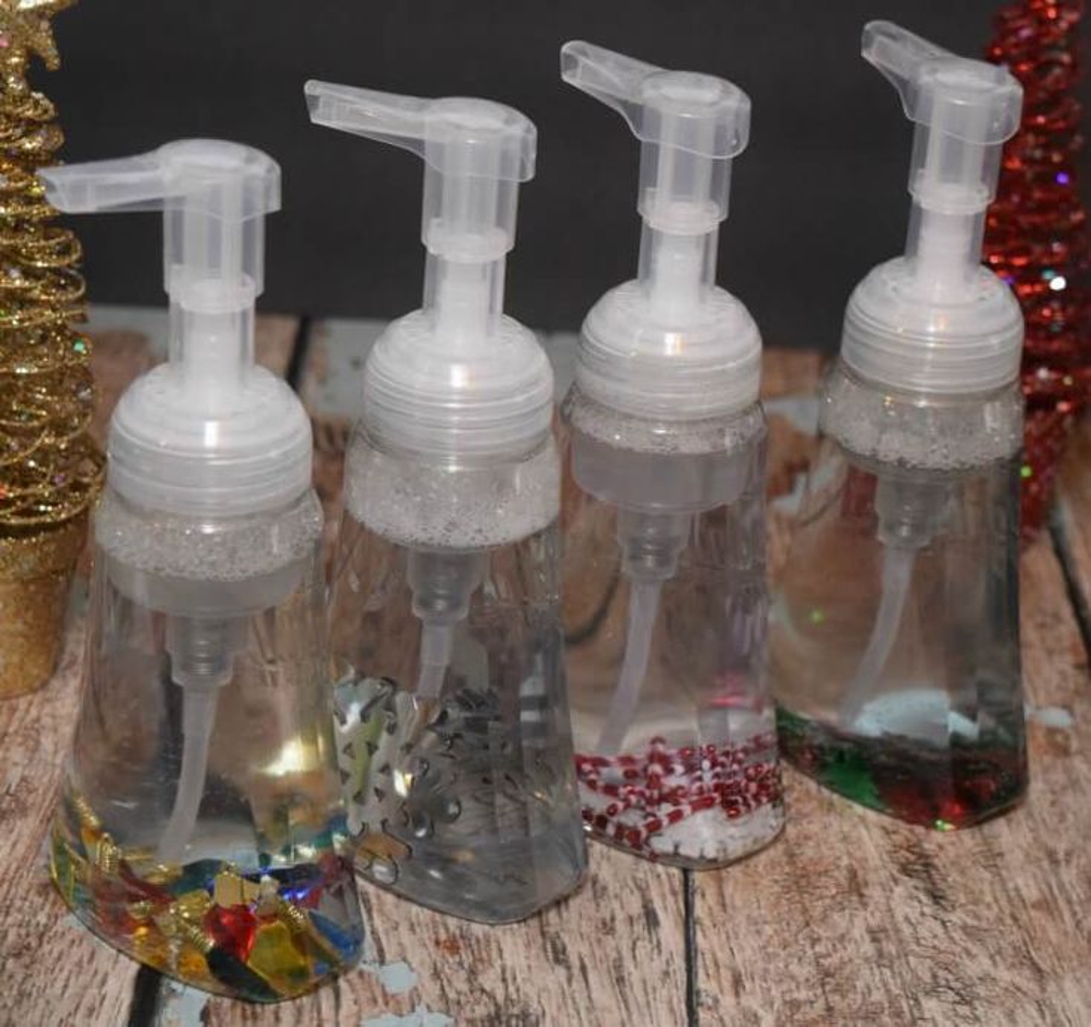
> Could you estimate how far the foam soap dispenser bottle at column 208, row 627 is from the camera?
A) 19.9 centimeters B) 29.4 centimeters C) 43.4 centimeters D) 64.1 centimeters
D) 64.1 centimeters
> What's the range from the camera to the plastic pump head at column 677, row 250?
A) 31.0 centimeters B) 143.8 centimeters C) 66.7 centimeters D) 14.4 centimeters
C) 66.7 centimeters
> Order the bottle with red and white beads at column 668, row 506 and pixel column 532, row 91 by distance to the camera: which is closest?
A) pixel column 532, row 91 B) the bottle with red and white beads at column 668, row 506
B) the bottle with red and white beads at column 668, row 506
